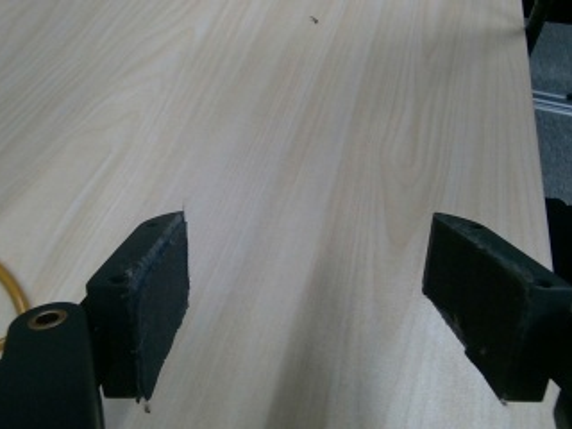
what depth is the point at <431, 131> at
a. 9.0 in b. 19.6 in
a. 9.0 in
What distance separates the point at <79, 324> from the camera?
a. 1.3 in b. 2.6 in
b. 2.6 in
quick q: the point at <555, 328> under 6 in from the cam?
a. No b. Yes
b. Yes
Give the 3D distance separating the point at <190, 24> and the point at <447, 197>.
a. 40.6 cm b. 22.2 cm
b. 22.2 cm
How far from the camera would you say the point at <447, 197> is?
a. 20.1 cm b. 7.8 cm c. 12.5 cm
a. 20.1 cm
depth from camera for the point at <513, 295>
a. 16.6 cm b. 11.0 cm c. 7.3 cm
c. 7.3 cm
